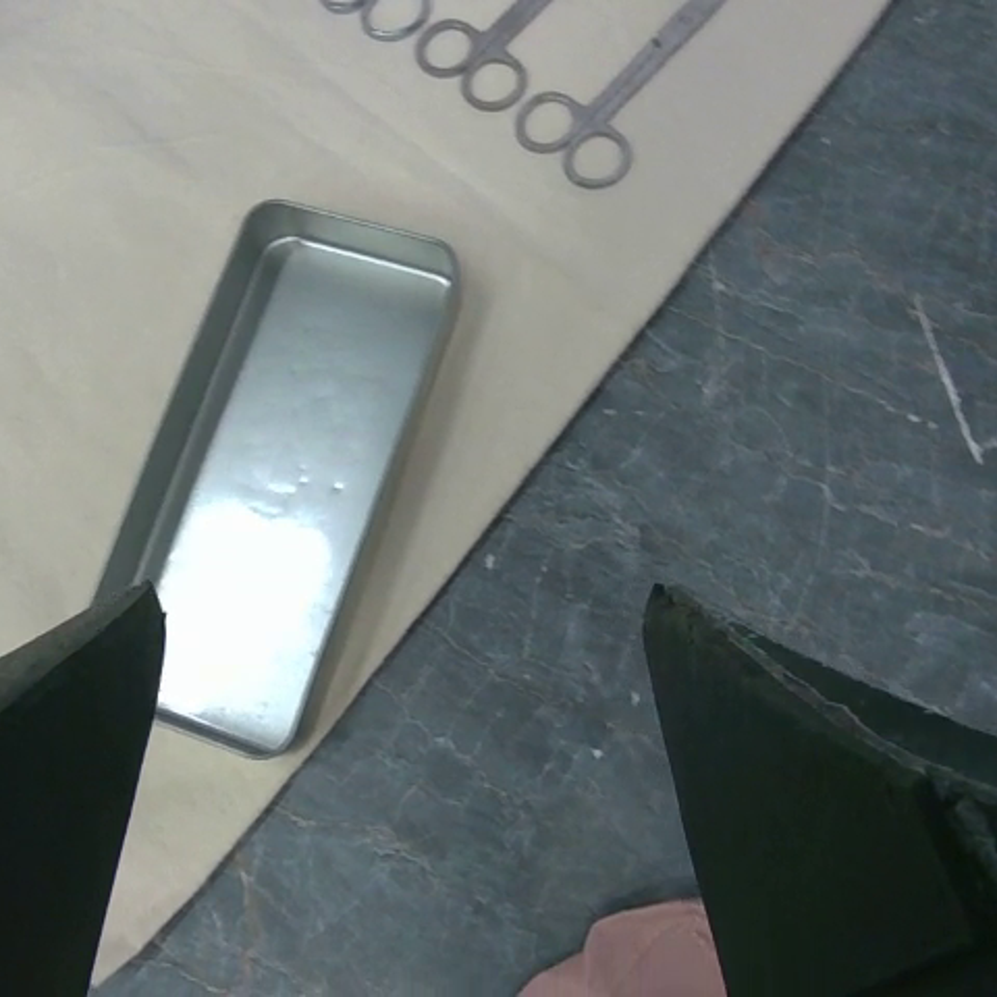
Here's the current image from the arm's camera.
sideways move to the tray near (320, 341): 3 cm to the left.
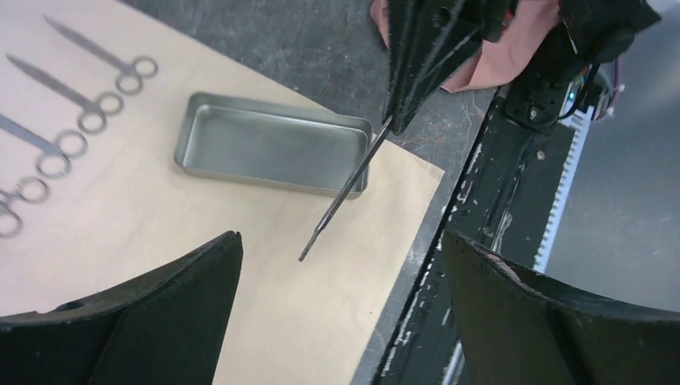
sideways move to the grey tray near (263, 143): 9 cm to the left.
